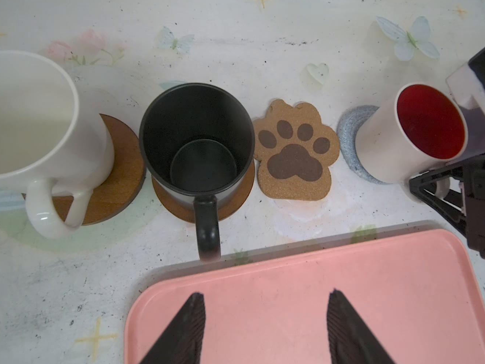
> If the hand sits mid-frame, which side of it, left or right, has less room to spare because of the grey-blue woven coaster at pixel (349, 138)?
right
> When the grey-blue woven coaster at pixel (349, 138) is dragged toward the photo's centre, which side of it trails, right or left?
right
